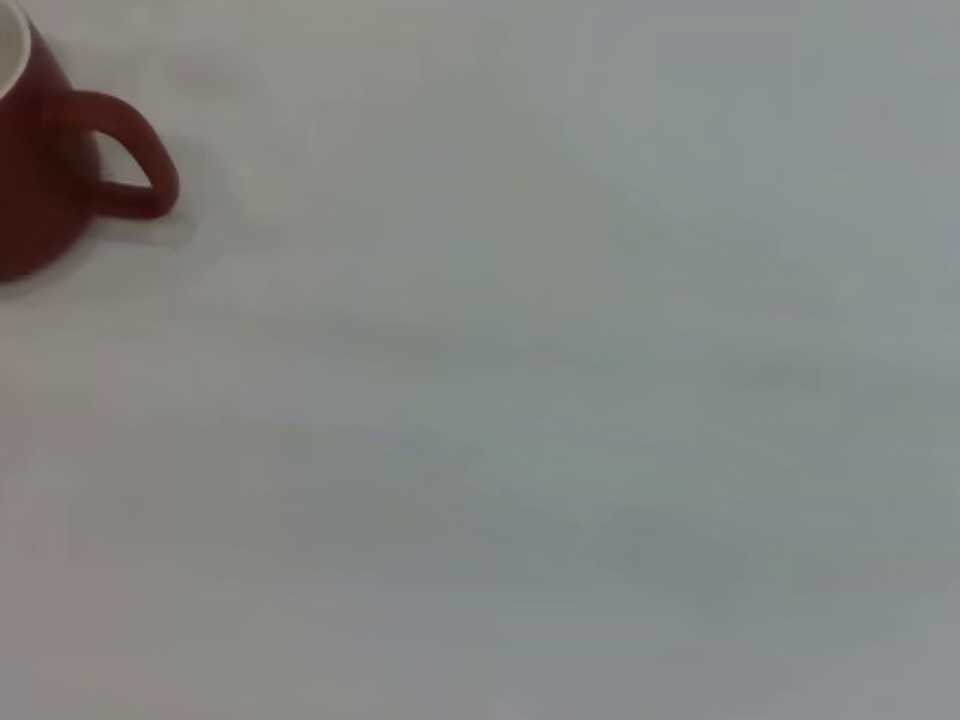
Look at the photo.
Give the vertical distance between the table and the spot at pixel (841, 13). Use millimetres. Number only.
0

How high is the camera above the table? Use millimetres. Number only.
463

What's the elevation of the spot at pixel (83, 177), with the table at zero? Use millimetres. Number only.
37

